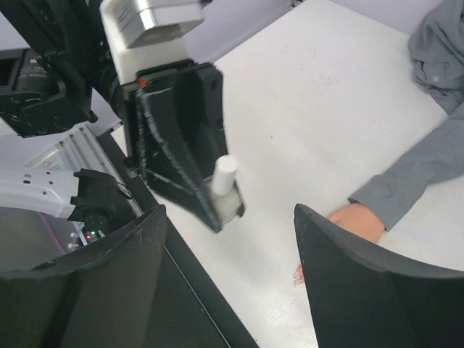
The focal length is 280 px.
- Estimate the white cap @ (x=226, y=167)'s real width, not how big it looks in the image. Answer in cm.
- 1.6 cm.
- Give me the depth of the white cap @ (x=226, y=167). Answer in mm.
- 205 mm.
